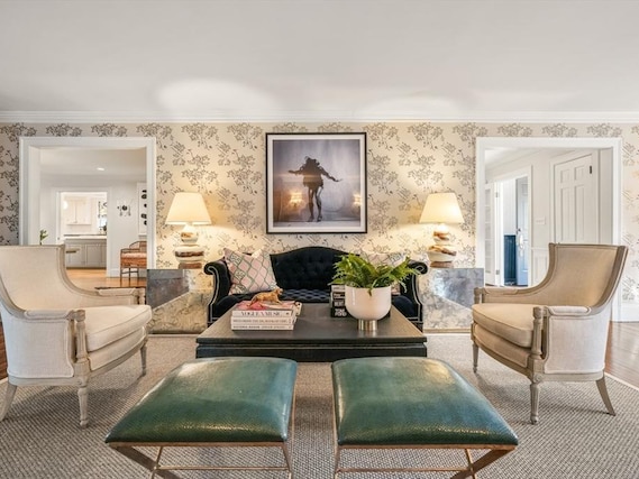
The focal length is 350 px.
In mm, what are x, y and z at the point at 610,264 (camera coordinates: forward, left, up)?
(2031, -1685, -144)

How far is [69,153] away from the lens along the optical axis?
5.92 metres

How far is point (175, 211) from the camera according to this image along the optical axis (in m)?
3.59

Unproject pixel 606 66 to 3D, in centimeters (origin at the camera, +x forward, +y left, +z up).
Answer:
(292, -239, 144)

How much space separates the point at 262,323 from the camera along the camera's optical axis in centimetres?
195

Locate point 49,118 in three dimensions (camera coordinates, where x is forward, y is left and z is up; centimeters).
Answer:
(397, 299, 135)

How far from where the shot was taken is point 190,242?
3856 millimetres

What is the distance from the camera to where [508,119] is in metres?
3.96

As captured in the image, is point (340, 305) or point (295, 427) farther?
point (340, 305)

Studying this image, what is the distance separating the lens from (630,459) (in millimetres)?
1498

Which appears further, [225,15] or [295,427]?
[225,15]

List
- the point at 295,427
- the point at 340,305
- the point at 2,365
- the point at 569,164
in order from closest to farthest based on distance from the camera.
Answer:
the point at 295,427 < the point at 340,305 < the point at 2,365 < the point at 569,164

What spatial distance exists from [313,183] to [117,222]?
653 centimetres

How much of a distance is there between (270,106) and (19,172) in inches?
114

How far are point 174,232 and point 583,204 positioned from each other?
16.4 feet

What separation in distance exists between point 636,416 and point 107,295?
3.18 metres

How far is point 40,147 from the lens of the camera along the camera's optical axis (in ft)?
13.2

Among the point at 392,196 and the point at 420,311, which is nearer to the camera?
the point at 420,311

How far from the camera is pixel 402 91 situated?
3405 millimetres

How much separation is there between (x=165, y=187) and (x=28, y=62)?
5.05 ft

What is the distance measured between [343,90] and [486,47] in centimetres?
127

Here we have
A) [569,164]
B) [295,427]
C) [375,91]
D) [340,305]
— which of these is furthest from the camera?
[569,164]

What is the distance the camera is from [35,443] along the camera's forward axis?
1.64 m
